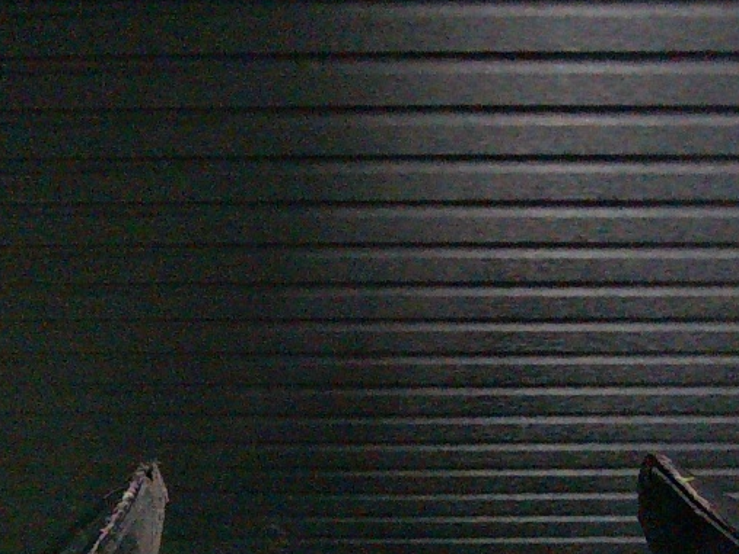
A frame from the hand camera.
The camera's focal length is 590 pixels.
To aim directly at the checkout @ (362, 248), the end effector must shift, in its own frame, down.
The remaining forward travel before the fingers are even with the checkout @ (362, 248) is 22.9 centimetres.
